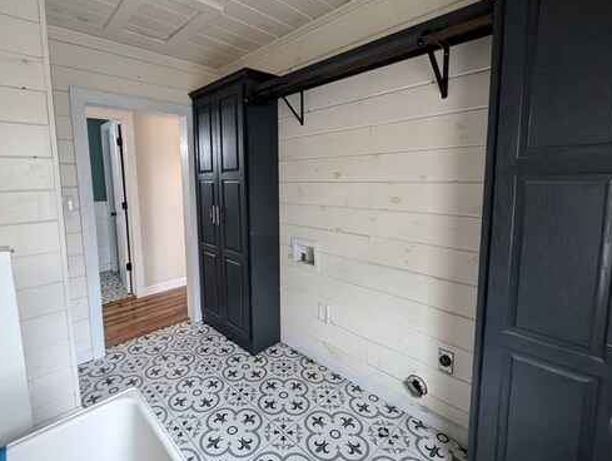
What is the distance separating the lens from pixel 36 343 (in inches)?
61.1

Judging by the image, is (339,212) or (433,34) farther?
(339,212)

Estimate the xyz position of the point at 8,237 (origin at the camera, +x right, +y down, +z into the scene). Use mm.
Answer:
(-1508, 36, 1367)

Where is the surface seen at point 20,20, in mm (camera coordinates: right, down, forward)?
(-1426, -1045, 1276)

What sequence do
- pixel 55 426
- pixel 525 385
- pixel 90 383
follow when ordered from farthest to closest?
1. pixel 90 383
2. pixel 525 385
3. pixel 55 426

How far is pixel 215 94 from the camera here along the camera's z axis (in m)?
2.33

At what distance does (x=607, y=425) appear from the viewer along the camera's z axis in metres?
1.15

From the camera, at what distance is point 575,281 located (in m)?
1.12

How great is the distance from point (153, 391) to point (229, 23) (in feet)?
8.41

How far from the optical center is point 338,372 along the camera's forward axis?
7.64 feet

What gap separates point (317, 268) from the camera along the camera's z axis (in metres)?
2.33

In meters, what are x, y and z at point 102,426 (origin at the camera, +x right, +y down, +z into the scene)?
(-0.72, 0.68, 1.05)

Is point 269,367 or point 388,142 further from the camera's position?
point 269,367

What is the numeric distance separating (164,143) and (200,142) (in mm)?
1315

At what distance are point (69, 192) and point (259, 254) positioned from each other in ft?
4.92

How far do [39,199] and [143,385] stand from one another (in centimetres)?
141

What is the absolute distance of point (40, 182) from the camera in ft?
4.72

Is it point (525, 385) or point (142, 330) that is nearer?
point (525, 385)

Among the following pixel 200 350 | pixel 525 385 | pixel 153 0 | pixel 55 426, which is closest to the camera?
pixel 55 426

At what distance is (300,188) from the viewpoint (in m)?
2.33

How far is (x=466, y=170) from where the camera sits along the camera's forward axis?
1587 mm

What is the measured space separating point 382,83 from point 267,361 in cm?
211

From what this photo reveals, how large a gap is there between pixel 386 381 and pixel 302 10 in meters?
2.42
